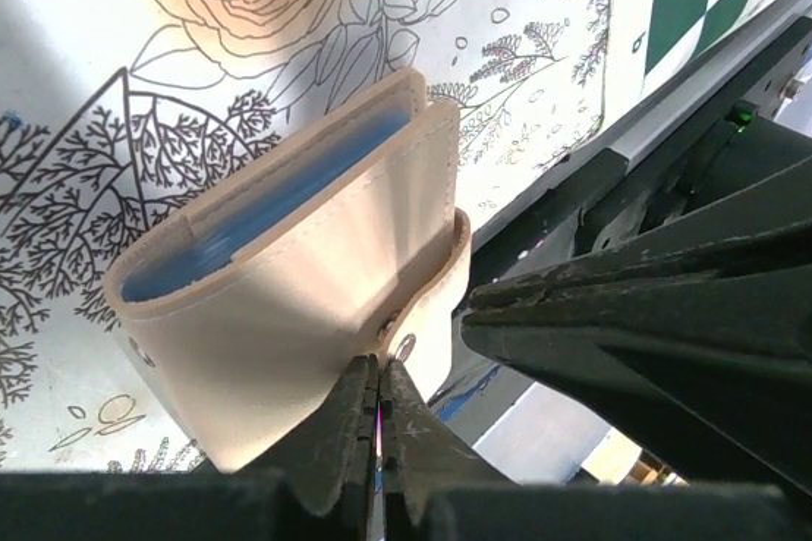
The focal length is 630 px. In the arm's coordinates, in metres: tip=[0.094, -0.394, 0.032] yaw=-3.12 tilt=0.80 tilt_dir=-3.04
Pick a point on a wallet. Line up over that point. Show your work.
Wallet: at (302, 273)
Going straight down, the gripper lands at: (317, 323)
Gap right in the image ≈ -0.015 m
Gap up in the image ≈ 0.041 m
Image right, in the arm's axes = (cos(yaw), sin(yaw)) = (cos(-3.12), sin(-3.12)) = (-1.000, -0.022)
Image up, in the arm's axes = (-sin(yaw), cos(yaw)) = (0.022, -1.000)
Move = gap right · image right + gap up · image up = -0.015 · (-1.000, -0.022) + 0.041 · (0.022, -1.000) = (0.016, -0.041) m
New position = tip + move = (0.094, -0.394) + (0.016, -0.041) = (0.110, -0.435) m
Length of the move = √(0.016² + (-0.041)²) = 0.044 m
Lined up already (within 0.02 m)? 0.044 ≥ 0.02, so no
